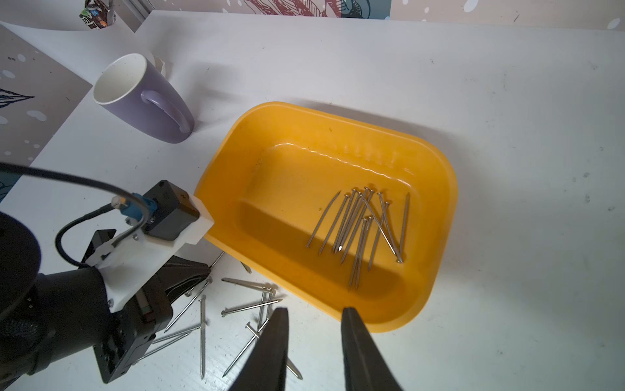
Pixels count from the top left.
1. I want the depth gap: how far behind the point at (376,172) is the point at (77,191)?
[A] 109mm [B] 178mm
A
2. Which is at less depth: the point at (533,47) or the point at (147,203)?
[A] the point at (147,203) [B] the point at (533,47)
A
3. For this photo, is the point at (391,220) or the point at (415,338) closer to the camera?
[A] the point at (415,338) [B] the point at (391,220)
A
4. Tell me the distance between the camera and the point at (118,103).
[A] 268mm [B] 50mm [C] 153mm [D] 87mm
A
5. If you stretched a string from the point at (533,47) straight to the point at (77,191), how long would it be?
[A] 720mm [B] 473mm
A
